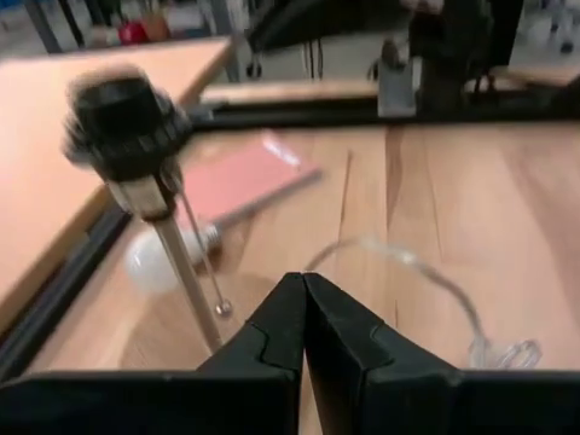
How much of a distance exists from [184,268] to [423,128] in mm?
413

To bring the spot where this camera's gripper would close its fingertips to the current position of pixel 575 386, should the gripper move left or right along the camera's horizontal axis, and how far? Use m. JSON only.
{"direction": "right", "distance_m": 0.022}

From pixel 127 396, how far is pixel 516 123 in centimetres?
57.7

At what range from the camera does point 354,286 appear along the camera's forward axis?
338 mm

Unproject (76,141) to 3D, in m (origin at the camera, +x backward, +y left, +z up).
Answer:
(-0.160, 0.090, 0.032)

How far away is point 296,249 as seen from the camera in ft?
1.247

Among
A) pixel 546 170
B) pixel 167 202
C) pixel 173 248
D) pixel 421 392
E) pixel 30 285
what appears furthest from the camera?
pixel 546 170

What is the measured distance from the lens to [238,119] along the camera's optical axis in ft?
1.893

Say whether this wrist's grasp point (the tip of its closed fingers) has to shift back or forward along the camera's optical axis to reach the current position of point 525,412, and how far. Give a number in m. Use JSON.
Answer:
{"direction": "back", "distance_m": 0.073}

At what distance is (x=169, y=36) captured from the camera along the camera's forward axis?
2.413 m

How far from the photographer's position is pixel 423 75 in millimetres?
515

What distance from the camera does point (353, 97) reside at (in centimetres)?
58.4

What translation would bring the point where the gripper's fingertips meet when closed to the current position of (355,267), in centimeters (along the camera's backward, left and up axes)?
(-24.5, -5.5, -2.5)

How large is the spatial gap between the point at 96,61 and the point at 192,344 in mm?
935

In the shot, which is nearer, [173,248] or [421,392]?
[421,392]

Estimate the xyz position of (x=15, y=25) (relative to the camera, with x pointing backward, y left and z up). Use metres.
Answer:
(-4.281, 3.159, 2.201)

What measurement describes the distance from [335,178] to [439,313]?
20.5 cm

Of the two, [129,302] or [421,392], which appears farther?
[129,302]

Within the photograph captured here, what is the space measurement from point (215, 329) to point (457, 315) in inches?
7.26

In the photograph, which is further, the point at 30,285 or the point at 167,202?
the point at 30,285

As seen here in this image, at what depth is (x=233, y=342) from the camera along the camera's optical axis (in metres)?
0.065

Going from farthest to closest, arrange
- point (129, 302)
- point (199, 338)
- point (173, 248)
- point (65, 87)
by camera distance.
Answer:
point (65, 87)
point (129, 302)
point (199, 338)
point (173, 248)

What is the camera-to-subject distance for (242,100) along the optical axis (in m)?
0.627

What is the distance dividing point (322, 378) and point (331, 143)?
0.466 m

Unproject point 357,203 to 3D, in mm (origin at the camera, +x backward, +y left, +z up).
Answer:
(-424, -71, 15)

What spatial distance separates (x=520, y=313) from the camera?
0.304 metres

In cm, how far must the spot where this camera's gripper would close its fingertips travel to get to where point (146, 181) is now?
9.5
